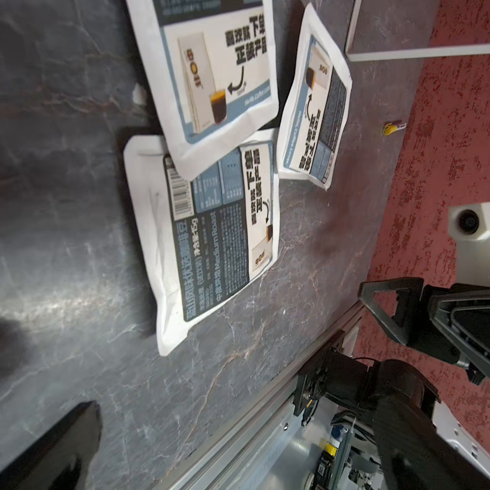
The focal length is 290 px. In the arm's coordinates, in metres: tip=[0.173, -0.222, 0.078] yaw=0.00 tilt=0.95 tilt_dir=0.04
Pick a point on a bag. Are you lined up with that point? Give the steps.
Bag: at (205, 39)
Spot straight below the gripper: (115, 329)
Offset right in the picture ≈ 0.054 m
Offset up in the picture ≈ 0.110 m
Picture right, in the arm's axes = (cos(yaw), sin(yaw)) = (cos(0.00), sin(0.00)) = (1.000, 0.000)
Picture up, in the arm's axes = (-sin(yaw), cos(yaw)) = (0.000, 1.000)
Move = offset right · picture right + offset up · picture up = 0.054 · (1.000, 0.000) + 0.110 · (0.000, 1.000) = (0.054, 0.110) m
Target = tip + move = (0.173, -0.222) + (0.054, 0.110) = (0.227, -0.112) m
Length of the move = √(0.054² + 0.110²) = 0.123 m
Lined up (within 0.02 m)? 0.123 ≥ 0.02, so no
